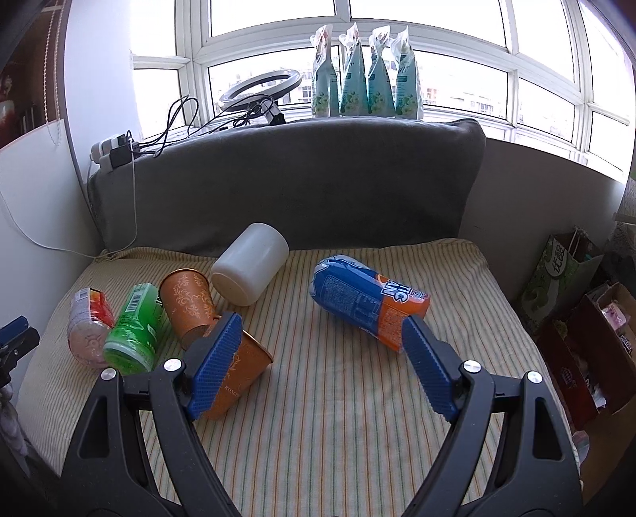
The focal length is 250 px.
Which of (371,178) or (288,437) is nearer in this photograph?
(288,437)

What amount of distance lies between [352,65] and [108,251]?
71.2cm

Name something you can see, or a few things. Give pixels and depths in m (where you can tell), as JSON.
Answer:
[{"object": "ring light", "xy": [258, 90]}, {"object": "white cup", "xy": [250, 274], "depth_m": 0.270}, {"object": "grey backrest", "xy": [287, 183], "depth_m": 0.366}, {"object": "blue-orange cup", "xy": [366, 301], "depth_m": 0.223}]

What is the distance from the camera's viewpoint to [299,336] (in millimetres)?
257

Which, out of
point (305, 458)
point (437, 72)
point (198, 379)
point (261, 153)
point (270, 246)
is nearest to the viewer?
point (198, 379)

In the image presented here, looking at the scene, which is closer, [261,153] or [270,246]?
[270,246]

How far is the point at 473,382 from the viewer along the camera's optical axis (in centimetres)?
6.1

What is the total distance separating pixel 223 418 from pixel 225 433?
0.016 metres

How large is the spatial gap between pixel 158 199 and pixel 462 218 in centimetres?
56.6

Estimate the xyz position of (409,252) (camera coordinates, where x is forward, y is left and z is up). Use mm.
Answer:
(344, -132, -2)

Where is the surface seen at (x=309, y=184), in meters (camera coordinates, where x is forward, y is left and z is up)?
(0.366, 0.016, 0.102)

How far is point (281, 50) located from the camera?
2.616 feet

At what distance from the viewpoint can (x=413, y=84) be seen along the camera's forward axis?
391mm

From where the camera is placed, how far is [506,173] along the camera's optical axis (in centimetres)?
33.2

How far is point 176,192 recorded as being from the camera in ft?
1.221

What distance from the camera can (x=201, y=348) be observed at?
0.082 metres

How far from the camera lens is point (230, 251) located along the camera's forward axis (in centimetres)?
28.5

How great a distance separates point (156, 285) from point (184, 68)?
1048 mm
